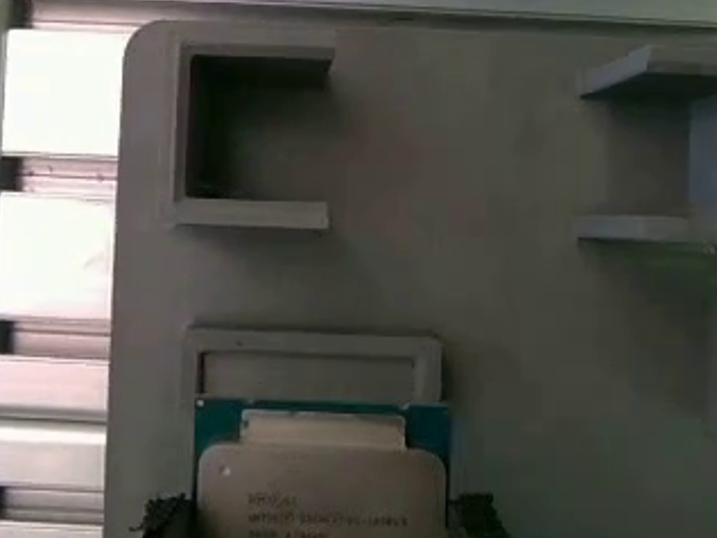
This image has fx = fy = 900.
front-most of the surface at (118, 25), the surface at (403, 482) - The surface at (403, 482)
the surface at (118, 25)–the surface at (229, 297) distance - 7 centimeters
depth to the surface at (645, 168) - 22 centimeters
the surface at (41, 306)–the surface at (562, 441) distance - 13 centimeters
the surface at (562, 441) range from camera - 22 centimeters
